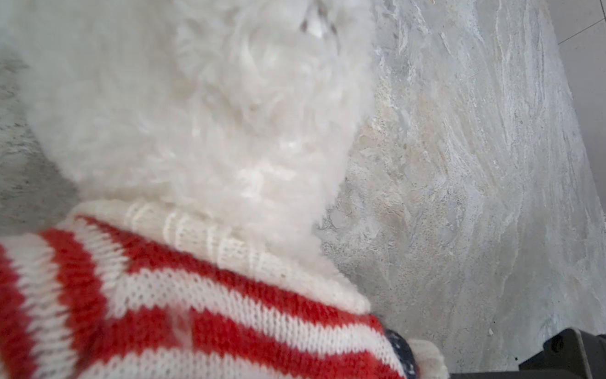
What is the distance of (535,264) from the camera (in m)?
0.346

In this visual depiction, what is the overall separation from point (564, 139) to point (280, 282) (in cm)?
55.2

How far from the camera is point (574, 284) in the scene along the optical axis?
392 millimetres

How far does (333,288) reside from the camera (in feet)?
0.307

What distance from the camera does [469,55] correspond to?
363 millimetres

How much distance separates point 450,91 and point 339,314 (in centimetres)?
29.3

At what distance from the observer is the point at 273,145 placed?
3.31 inches

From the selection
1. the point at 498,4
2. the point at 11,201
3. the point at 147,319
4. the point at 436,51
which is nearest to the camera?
the point at 147,319

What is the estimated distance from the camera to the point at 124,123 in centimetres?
7.8

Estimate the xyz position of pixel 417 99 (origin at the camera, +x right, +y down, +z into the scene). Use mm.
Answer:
(99, -70, 290)

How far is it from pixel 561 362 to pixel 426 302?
10.6 cm

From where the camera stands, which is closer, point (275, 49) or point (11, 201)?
point (275, 49)

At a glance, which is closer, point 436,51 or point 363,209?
point 363,209

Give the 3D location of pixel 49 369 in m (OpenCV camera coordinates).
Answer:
(-0.050, 0.033, 0.053)

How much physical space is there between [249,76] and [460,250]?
0.261 m

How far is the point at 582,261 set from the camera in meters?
0.423

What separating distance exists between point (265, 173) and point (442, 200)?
0.759 ft

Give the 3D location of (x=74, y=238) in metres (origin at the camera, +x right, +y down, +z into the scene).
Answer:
(-0.054, 0.011, 0.069)

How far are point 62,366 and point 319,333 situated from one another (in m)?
0.062

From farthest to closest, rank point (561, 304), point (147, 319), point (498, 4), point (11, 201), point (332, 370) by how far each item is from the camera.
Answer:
point (498, 4) → point (561, 304) → point (11, 201) → point (332, 370) → point (147, 319)

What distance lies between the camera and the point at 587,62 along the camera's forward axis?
1.871 feet

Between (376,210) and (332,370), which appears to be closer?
(332,370)

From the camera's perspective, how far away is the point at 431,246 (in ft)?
0.827
